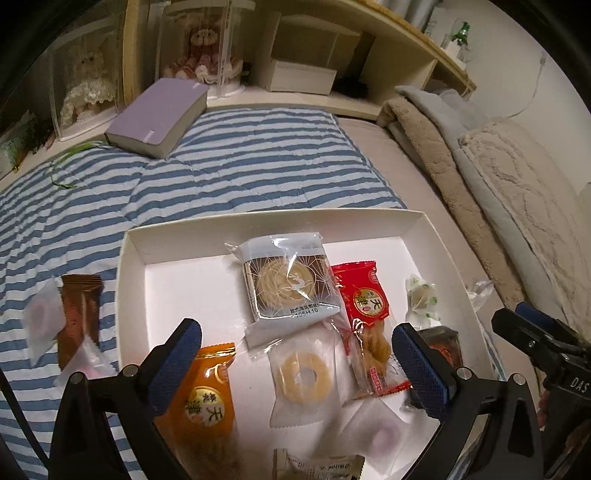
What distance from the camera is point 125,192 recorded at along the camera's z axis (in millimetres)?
172

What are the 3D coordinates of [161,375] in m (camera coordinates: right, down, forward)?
(-0.048, 0.041, 0.063)

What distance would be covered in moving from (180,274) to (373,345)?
0.505 feet

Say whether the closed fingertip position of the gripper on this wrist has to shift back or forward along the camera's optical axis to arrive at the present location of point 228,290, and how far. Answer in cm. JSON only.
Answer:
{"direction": "forward", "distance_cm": 3.5}

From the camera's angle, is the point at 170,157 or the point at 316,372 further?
the point at 170,157

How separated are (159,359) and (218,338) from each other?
0.080 meters

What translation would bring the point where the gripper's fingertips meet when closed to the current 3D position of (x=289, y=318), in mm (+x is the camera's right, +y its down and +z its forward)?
(-5, 2, 7)

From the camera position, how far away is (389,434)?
127mm

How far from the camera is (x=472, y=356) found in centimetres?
16.2

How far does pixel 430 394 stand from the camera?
6.2 centimetres

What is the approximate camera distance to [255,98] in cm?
32.0

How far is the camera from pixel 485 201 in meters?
0.297

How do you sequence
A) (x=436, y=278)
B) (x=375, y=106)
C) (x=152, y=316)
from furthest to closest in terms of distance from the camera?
(x=375, y=106)
(x=436, y=278)
(x=152, y=316)

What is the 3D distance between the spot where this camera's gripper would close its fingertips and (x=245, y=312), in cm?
4.8

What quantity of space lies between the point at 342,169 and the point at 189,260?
212 mm

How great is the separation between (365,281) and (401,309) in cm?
5.1

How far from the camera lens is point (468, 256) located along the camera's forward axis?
0.303 metres

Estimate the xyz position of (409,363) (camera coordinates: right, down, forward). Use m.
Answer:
(0.047, 0.045, 0.082)

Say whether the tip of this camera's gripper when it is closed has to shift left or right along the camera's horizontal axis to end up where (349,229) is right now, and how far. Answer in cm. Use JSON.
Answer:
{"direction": "right", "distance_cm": 4.7}

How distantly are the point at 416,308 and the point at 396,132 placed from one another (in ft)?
1.334

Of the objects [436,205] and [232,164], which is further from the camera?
[436,205]

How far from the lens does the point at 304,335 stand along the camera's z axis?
15.3 centimetres

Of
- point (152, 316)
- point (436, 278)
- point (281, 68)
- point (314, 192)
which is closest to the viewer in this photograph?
point (152, 316)

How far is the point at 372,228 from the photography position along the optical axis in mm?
214

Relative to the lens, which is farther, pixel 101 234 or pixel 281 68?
pixel 281 68

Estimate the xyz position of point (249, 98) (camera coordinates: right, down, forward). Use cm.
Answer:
(-8.1, -26.6, 31.5)

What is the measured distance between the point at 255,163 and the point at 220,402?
8.86 inches
